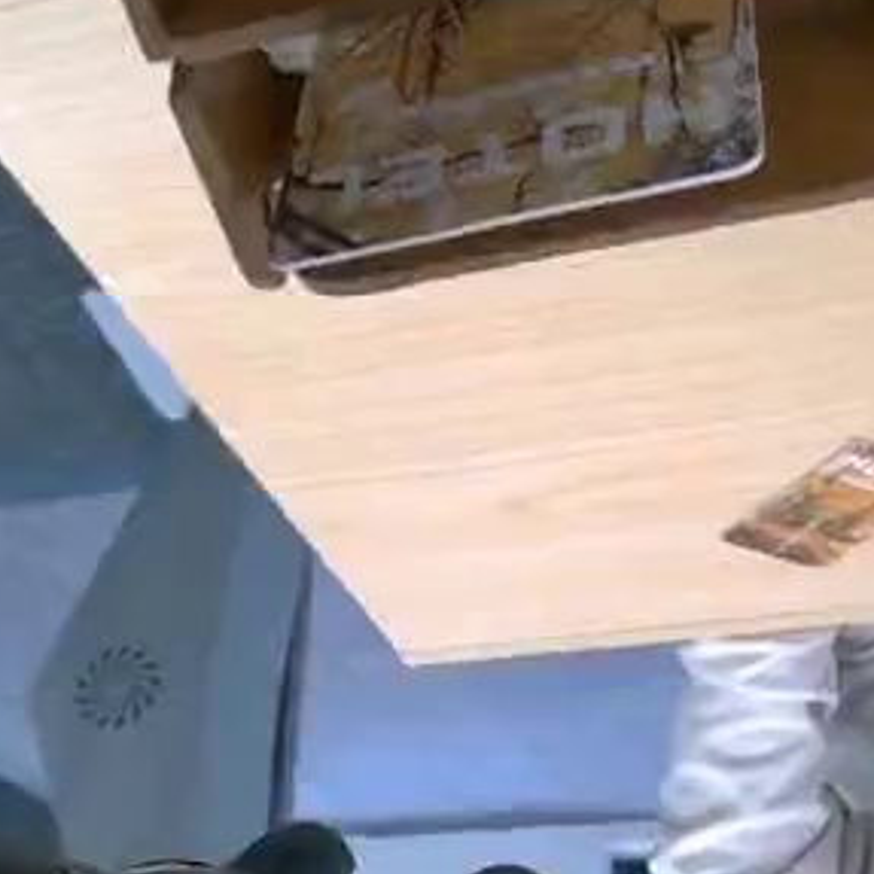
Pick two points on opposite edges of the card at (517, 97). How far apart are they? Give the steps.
Actual size ≈ 5.3 cm
Opposite edges: (290, 147), (754, 47)
Size in the image = √((754 - 290)² + (147 - 47)²) = 475 px
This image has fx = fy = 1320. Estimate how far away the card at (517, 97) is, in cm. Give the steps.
Distance = focal length × actual size / size in the image = 1320 × 5.3 / 475 = 14.7 cm
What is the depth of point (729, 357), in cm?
42.8
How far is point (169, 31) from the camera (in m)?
0.170
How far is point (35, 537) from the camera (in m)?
2.138
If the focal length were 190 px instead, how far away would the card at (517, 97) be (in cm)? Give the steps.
Distance = focal length × actual size / size in the image = 190 × 5.3 / 475 = 2.1 cm
